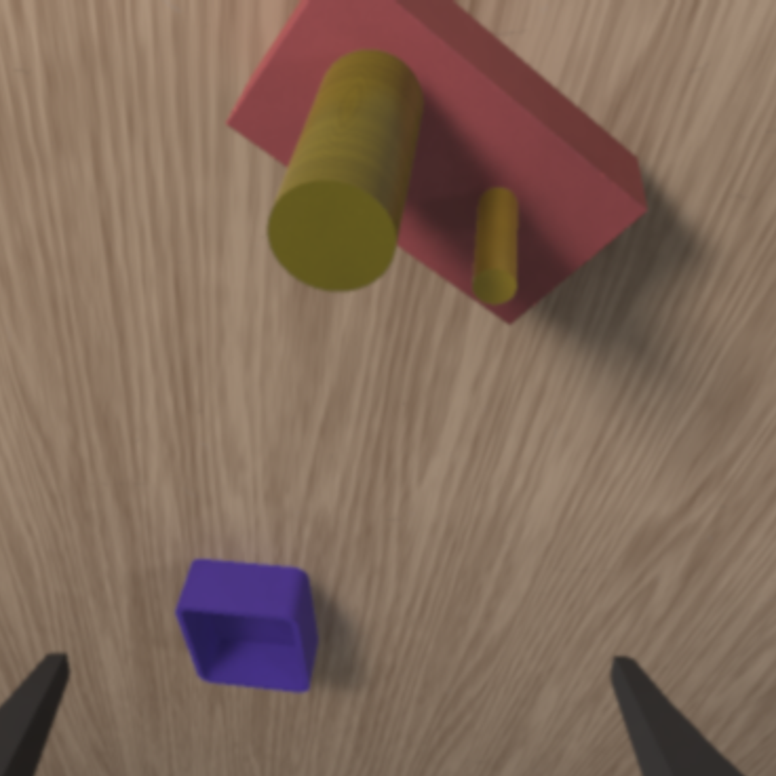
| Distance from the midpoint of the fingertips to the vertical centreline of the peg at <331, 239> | 32mm |
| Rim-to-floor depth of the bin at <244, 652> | 24mm |
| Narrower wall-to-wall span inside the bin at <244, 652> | 52mm |
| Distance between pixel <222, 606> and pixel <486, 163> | 249mm |
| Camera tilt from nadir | 44° |
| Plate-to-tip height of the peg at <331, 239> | 60mm |
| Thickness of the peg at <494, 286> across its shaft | 10mm |
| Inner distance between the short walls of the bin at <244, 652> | 65mm |
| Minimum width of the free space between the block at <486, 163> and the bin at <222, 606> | 194mm |
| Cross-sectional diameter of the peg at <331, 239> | 25mm |
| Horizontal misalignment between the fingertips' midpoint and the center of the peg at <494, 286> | 21mm |
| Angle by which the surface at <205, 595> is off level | 90° |
